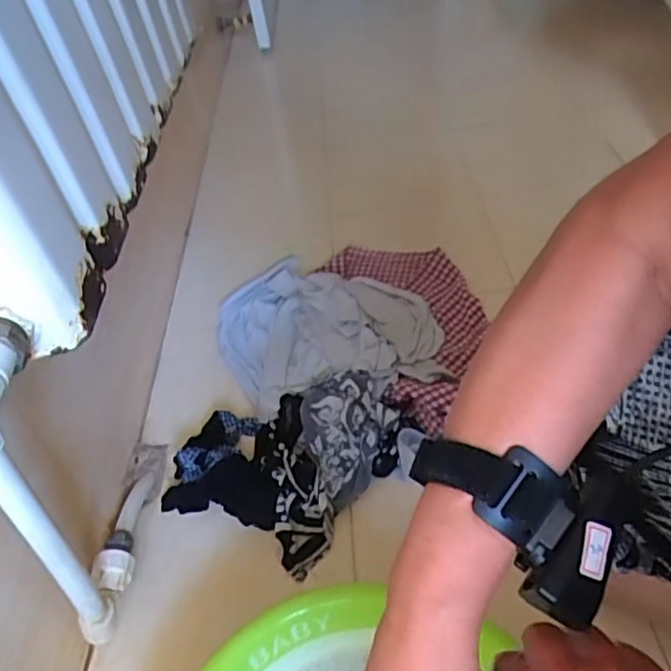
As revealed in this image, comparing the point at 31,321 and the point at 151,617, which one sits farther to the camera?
the point at 151,617

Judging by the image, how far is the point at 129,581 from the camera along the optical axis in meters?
0.703

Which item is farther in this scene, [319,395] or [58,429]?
[319,395]

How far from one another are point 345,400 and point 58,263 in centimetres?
42.5

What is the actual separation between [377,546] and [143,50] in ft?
2.171

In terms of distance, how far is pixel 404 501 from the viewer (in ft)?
2.539

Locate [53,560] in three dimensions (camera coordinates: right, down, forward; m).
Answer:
(-0.248, 0.198, 0.551)

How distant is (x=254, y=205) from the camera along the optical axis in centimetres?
136.7

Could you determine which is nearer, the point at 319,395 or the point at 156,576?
the point at 156,576

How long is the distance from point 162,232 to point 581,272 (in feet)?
3.627

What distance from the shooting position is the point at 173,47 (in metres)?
0.892

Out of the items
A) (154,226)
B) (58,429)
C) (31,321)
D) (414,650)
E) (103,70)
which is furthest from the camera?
(154,226)

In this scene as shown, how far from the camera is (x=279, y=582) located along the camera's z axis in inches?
28.28

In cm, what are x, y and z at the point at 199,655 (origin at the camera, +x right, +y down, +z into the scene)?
(-14.5, 34.1, 66.8)

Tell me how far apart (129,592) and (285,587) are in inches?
7.13

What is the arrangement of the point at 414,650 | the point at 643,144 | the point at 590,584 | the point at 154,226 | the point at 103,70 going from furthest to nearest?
the point at 643,144, the point at 154,226, the point at 103,70, the point at 590,584, the point at 414,650

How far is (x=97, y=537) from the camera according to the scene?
2.475 ft

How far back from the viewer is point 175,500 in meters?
0.804

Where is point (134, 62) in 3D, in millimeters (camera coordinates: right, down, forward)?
(-237, -322, 740)

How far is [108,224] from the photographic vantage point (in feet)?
1.927

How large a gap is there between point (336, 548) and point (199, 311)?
540mm

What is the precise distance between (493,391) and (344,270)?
835 mm

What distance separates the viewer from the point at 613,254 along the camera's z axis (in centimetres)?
27.6
